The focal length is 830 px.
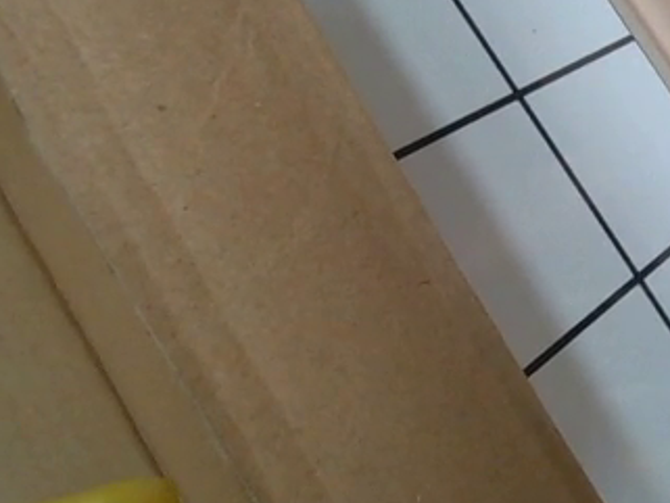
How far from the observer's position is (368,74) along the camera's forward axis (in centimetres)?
33.7

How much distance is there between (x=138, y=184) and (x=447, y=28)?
0.920 feet

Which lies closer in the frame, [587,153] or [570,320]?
[570,320]

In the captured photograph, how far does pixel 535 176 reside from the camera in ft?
1.16

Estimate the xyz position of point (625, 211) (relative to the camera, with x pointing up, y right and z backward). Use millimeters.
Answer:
(18, 135, -369)

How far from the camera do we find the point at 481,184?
1.118 feet

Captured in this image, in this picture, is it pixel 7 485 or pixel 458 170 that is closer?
pixel 7 485

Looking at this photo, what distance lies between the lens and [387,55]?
1.131 feet

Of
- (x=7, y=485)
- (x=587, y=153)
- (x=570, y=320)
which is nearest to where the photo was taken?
(x=7, y=485)

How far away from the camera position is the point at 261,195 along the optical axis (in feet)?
0.38

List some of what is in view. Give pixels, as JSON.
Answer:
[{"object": "box wall", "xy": [268, 270]}]

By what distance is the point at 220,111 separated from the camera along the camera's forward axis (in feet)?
0.39

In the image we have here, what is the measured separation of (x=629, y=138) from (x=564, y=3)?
78 mm

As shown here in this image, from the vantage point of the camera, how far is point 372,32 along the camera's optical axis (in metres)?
0.35

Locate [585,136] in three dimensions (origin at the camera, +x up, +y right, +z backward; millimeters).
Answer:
(54, 118, -375)

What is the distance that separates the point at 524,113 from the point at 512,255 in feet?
0.24

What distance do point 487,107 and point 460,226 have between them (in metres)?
0.06

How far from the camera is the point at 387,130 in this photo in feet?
1.09
